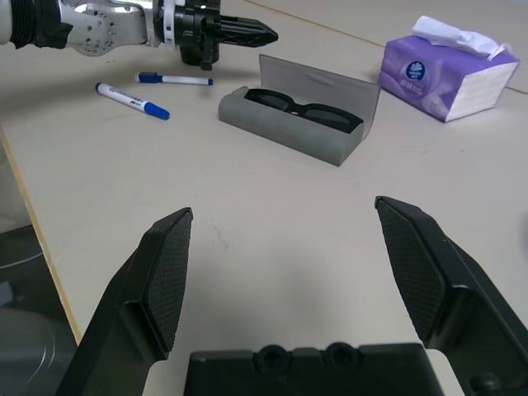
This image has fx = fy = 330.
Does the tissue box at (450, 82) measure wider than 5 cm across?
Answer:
Yes.
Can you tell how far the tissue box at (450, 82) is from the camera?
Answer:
36.1 cm, roughly.
